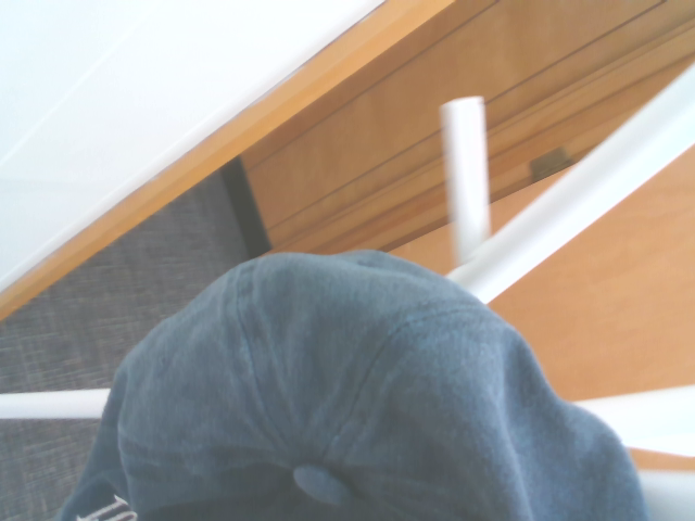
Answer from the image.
Query: quick q: pixel x=237, y=202 farther from cam than pixel x=37, y=337? (yes/no)
Result: yes
Query: Of pixel x=285, y=203 and pixel x=60, y=448, which sits deeper in the scene?
Result: pixel x=285, y=203
Query: Report the depth value at pixel x=87, y=328. In m, please.
Result: 1.68 metres
Query: Say whether pixel x=575, y=113 sits closer to the lens than pixel x=35, y=75 does. (yes/no)
Result: no
Query: What's the length of the vector from pixel x=575, y=113 to pixel x=35, y=75 in m?
Result: 1.20 metres
Query: Estimate, in the real 3D scene, the distance from pixel x=87, y=328 to pixel x=37, y=337. In m, please.
Result: 0.13 metres
